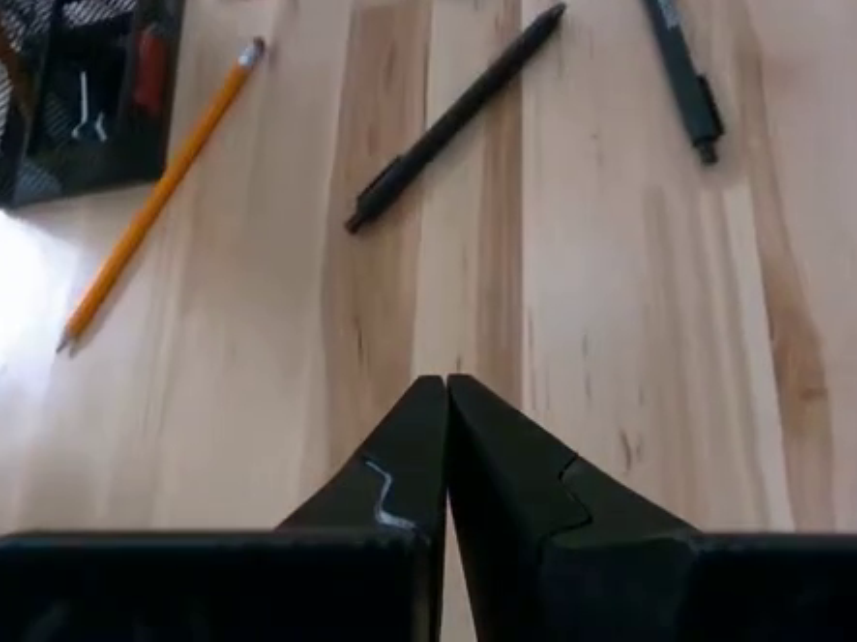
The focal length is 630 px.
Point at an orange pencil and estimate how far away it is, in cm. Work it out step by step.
Pixel: (177, 169)
Endpoints: (61, 349), (260, 40)
Span in pixels = sqrt((260 - 61)**2 + (349 - 40)**2) = 368 px
Physical span ~ 18.6 cm
Distance = focal length * physical span / span in pixels = 630 * 18.6 / 368 = 31.8 cm
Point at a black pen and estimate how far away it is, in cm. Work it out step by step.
Pixel: (401, 171)
Endpoints: (346, 228), (563, 5)
Span in pixels = sqrt((563 - 346)**2 + (228 - 5)**2) = 311 px
Physical span ~ 14.4 cm
Distance = focal length * physical span / span in pixels = 630 * 14.4 / 311 = 29.2 cm
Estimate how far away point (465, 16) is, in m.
0.305
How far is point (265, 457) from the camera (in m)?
0.256
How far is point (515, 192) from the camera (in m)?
0.267
